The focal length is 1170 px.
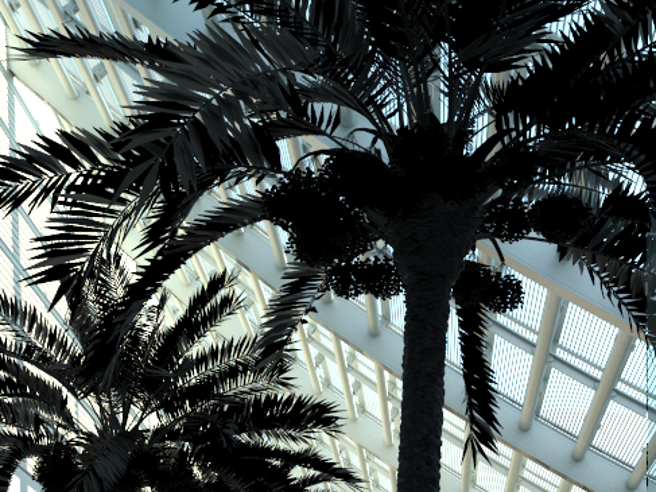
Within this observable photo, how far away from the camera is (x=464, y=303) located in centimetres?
806

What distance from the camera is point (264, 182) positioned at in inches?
682

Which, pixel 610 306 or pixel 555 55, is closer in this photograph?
pixel 555 55

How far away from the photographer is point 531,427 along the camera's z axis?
713 inches

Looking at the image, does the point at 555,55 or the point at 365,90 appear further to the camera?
the point at 365,90

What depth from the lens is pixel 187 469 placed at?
12.0 metres

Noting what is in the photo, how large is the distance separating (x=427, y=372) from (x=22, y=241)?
48.8 ft

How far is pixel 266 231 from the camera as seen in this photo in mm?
20083

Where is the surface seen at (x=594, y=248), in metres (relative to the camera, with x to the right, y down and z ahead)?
(1.66, 0.01, 7.33)

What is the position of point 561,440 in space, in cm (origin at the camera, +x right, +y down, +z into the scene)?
(363, 299, 1799)

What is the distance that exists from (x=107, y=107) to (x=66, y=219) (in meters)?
15.1

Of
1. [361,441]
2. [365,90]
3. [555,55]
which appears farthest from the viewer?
[361,441]

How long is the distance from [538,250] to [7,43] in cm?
1251

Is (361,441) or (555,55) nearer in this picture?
(555,55)

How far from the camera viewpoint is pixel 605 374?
14.5m

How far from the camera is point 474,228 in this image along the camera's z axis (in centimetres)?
674

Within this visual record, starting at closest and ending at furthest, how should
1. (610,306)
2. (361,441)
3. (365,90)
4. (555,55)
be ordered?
(555,55) → (365,90) → (610,306) → (361,441)

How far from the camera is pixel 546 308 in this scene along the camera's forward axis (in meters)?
14.0

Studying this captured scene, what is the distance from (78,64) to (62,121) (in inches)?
164

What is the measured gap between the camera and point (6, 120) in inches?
822

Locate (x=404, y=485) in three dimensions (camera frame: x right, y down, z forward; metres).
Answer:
(0.40, 1.26, 6.13)

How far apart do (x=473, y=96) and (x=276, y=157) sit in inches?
43.8

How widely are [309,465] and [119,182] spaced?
665 cm
